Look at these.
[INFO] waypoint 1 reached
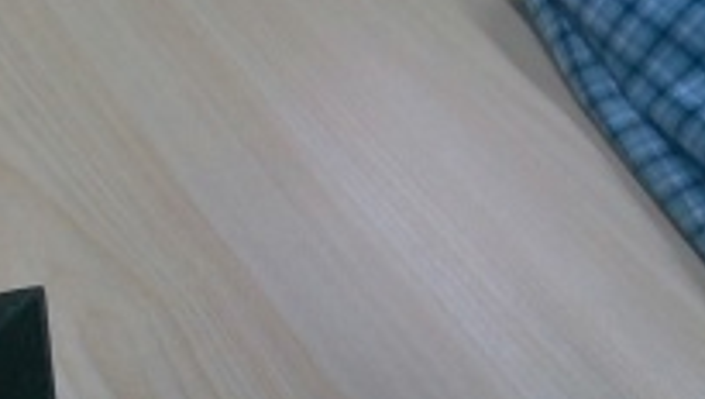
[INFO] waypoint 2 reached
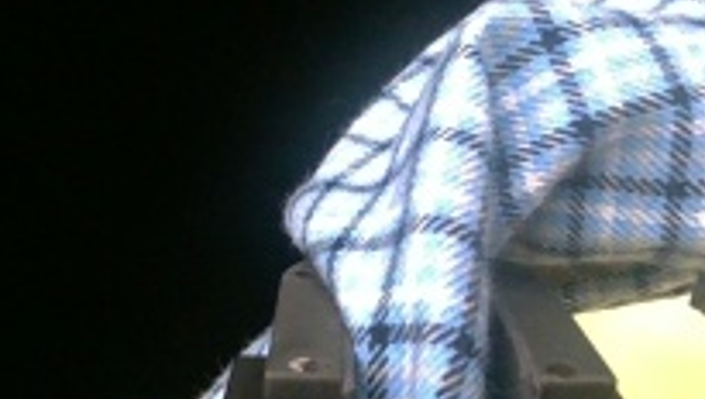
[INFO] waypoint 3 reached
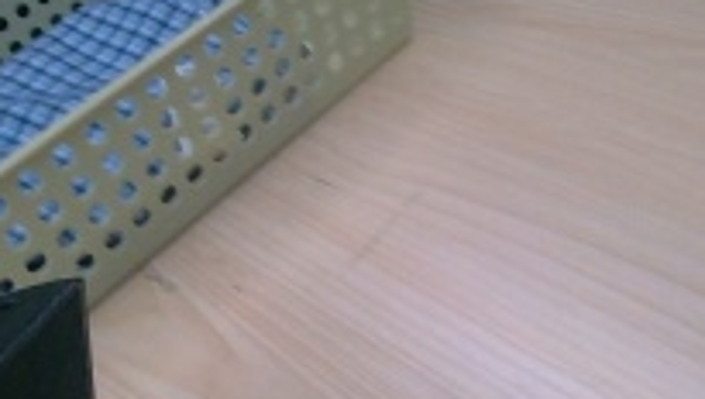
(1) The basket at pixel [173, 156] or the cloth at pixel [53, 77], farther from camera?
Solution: The cloth
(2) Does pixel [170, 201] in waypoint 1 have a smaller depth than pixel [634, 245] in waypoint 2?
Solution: No
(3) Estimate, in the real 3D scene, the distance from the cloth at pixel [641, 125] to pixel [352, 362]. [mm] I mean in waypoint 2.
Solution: 44 mm
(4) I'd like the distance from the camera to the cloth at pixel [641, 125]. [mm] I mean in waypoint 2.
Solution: 89 mm
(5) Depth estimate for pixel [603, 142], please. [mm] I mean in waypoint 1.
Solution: 203 mm
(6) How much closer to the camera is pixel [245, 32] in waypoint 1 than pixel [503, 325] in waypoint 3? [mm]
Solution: 52 mm
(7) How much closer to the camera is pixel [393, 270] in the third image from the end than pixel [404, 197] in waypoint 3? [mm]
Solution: 147 mm
